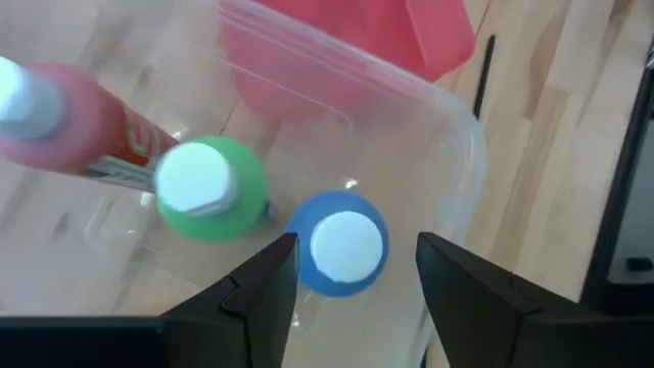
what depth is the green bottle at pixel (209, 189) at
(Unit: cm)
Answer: 12.2 cm.
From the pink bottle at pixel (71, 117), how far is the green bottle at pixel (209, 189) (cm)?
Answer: 7.6 cm.
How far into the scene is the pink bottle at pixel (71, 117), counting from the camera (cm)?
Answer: 14.1 cm.
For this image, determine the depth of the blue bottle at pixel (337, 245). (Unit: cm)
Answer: 12.5 cm.
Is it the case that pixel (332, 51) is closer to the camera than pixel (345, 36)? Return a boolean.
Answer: True
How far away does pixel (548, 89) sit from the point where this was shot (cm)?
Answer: 33.3 cm.
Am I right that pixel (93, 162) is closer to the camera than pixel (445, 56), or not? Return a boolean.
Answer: True
